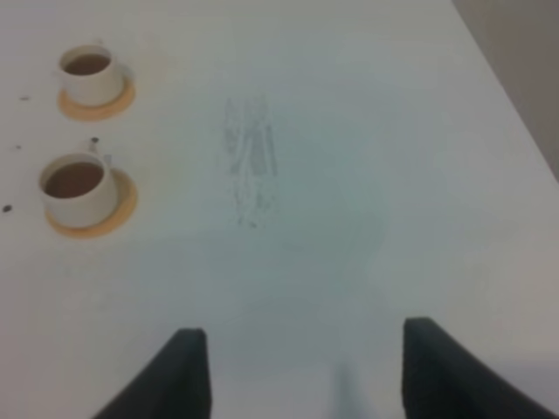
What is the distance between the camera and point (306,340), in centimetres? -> About 38.0 cm from the camera.
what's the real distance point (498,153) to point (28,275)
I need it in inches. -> Best guess: 16.4 in.
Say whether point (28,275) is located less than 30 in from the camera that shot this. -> Yes
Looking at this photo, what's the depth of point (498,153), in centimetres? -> Roughly 49.5 cm from the viewpoint.
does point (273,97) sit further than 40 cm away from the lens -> Yes
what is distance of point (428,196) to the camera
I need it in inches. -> Somewhere near 18.2 in.
